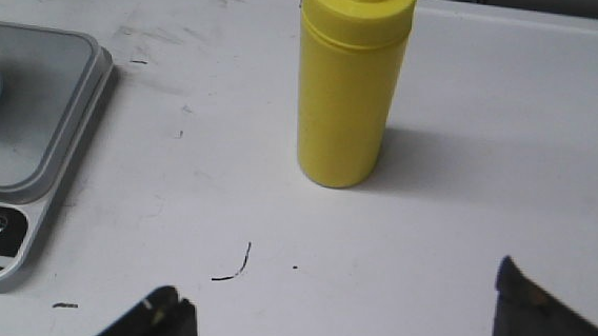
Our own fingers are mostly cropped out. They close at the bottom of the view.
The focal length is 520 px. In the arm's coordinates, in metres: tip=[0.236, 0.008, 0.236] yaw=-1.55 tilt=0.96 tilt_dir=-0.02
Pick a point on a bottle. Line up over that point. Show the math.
Bottle: at (359, 2)
Where the gripper would land: below the picture
Error right in the picture: about 0.015 m
Error up in the picture: about 0.181 m
Picture right, in the arm's axes = (cos(yaw), sin(yaw)) = (cos(-1.55), sin(-1.55)) = (0.021, -1.000)
Picture up, in the arm's axes = (-sin(yaw), cos(yaw)) = (1.000, 0.021)
Move = error right * picture right + error up * picture up = 0.015 * (0.021, -1.000) + 0.181 * (1.000, 0.021) = (0.181, -0.011) m
Target = tip + move = (0.236, 0.008) + (0.181, -0.011) = (0.417, -0.003) m
Distance to move = sqrt(0.181^2 + (-0.011)^2) = 0.181 m
Lined up before the move (within 0.02 m)? 0.181 >= 0.02, so no
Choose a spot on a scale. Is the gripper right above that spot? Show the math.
Scale: at (55, 73)
Where the gripper would land: below the picture
Error right in the picture: about -0.196 m
Error up in the picture: about 0.241 m
Picture right, in the arm's axes = (cos(yaw), sin(yaw)) = (cos(-1.55), sin(-1.55)) = (0.021, -1.000)
Picture up, in the arm's axes = (-sin(yaw), cos(yaw)) = (1.000, 0.021)
Move = error right * picture right + error up * picture up = -0.196 * (0.021, -1.000) + 0.241 * (1.000, 0.021) = (0.237, 0.201) m
Target = tip + move = (0.236, 0.008) + (0.237, 0.201) = (0.473, 0.209) m
Distance to move = sqrt(0.237^2 + 0.201^2) = 0.311 m
Lined up (within 0.02 m)? 0.311 >= 0.02, so no
